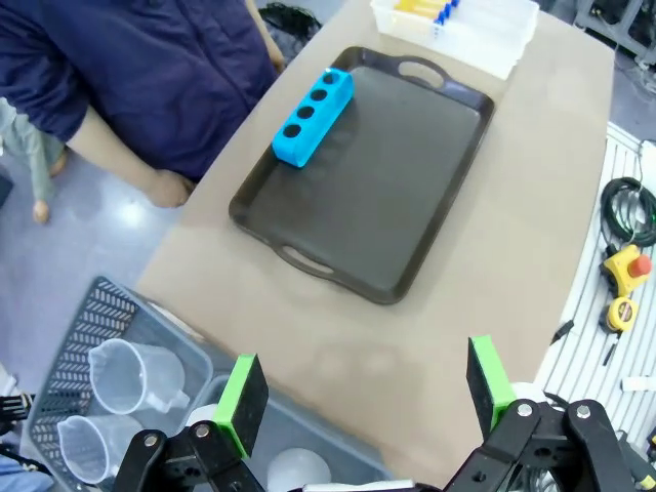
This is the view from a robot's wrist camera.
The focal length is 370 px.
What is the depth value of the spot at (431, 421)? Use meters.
0.448 m or so.

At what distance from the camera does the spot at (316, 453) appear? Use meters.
Maybe 0.445 m.

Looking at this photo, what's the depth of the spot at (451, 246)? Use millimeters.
About 513 mm.

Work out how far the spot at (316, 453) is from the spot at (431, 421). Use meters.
Around 0.158 m, point to point.

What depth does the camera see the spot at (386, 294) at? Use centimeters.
It's 49.0 cm away.

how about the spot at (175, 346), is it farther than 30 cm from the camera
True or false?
True.

